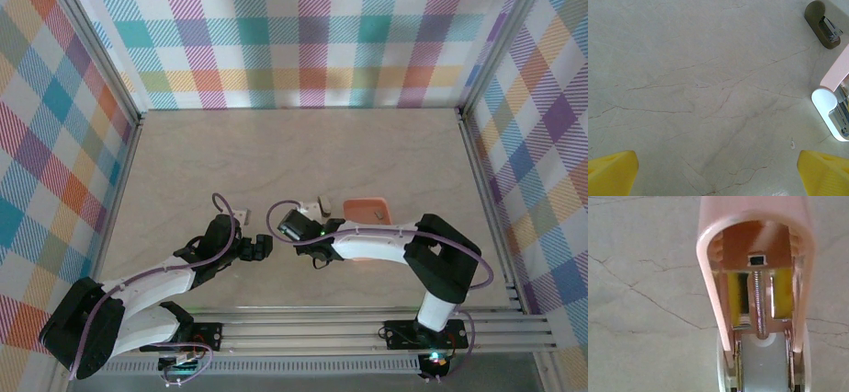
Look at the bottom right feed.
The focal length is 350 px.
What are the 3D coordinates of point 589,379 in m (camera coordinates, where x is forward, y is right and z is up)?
(0.133, -0.047, -0.031)

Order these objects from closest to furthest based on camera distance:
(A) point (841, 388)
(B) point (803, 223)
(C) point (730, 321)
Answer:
(B) point (803, 223) → (C) point (730, 321) → (A) point (841, 388)

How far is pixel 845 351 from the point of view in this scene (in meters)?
0.121

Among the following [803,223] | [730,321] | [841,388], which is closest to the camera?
[803,223]

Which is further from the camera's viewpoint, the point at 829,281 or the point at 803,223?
the point at 829,281

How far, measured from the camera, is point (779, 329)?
0.096m

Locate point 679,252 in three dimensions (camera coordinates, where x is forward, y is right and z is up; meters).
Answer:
(0.132, -0.014, 0.015)

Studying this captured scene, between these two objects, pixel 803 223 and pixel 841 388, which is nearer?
pixel 803 223

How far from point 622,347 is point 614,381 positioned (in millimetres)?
12

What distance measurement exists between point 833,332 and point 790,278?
0.050 meters

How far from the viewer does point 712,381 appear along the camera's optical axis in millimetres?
127

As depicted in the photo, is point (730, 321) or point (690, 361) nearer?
point (730, 321)

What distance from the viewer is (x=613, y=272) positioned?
13.5cm

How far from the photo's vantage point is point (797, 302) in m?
0.082

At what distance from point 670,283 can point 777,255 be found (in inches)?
2.58

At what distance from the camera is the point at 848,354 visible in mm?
121

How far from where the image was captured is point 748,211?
0.060 metres

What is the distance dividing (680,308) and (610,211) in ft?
0.152

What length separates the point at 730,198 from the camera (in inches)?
2.43

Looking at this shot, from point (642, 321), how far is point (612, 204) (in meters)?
0.047

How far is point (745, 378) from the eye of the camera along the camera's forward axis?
0.100 m

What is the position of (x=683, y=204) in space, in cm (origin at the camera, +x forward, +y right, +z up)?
(13.4, -1.3, 3.4)

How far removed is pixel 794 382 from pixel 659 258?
0.068 m
